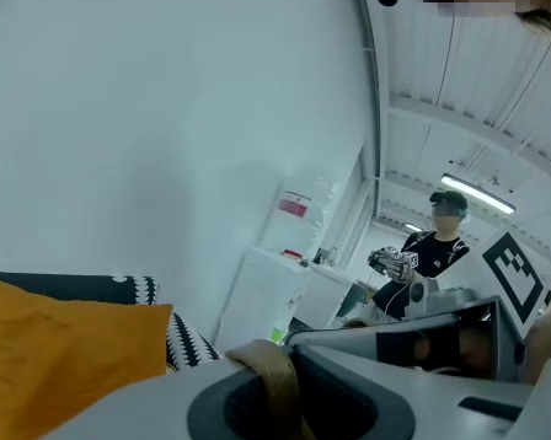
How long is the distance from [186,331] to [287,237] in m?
0.62

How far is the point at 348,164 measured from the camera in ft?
6.91

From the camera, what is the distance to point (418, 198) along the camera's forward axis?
3.96 meters

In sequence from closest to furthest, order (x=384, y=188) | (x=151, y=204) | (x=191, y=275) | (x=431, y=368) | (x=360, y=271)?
(x=431, y=368), (x=151, y=204), (x=191, y=275), (x=384, y=188), (x=360, y=271)

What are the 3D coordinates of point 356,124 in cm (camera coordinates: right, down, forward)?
(85.6, -108.6, 190.3)

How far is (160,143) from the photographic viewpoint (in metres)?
0.54

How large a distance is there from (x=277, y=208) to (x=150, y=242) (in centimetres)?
62.1

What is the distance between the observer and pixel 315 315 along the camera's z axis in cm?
191.3

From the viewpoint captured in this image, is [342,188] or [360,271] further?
[360,271]

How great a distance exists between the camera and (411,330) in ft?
0.27

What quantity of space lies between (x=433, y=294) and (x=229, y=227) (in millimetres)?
851

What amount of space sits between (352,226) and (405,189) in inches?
66.44

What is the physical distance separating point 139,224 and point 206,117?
42.6 centimetres

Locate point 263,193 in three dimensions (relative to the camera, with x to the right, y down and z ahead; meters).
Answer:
(-0.064, -0.145, 1.029)

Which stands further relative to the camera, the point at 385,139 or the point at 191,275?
the point at 385,139

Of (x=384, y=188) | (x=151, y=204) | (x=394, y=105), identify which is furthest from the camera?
(x=384, y=188)

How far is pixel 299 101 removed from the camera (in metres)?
1.02

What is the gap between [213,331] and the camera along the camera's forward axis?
96.4 cm

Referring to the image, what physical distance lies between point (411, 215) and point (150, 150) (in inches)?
247.27

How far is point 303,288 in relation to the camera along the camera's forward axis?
0.99 m

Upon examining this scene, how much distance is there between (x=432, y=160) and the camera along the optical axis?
260.0 centimetres

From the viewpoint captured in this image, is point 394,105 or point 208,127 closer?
point 208,127

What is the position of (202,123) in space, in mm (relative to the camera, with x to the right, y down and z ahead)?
(-258, -346, 630)
